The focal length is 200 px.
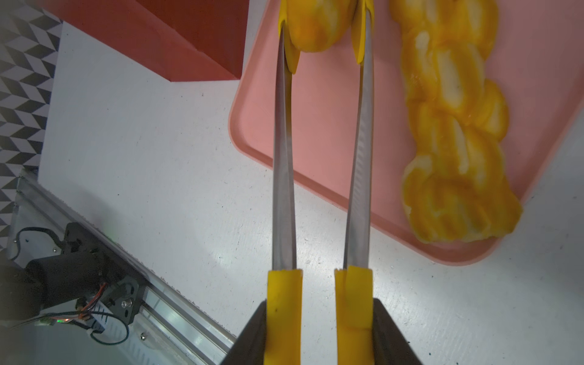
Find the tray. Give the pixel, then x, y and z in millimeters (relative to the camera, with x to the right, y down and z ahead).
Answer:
(315, 120), at (13, -62, 199)

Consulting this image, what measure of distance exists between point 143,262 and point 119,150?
155 mm

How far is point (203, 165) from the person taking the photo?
247mm

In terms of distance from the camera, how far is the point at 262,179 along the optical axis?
22.0 cm

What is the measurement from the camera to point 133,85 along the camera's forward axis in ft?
0.942

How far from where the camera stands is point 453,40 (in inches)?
5.54

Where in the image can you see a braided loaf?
[455, 142]

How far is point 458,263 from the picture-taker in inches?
6.32

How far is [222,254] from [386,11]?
28.0 cm

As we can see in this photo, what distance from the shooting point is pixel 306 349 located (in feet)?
0.673

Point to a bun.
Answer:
(318, 29)

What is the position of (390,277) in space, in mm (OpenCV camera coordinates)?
(77, 73, 180)

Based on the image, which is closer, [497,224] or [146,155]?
[497,224]

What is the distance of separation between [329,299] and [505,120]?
0.190 metres

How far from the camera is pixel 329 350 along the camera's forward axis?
198mm

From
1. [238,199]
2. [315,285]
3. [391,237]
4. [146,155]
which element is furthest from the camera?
[146,155]

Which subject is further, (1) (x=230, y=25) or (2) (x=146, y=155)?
(2) (x=146, y=155)

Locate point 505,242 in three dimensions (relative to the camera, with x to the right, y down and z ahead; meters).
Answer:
(0.154, 0.038, 0.155)

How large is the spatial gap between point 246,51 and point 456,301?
0.981ft

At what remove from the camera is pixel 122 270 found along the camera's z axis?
281mm
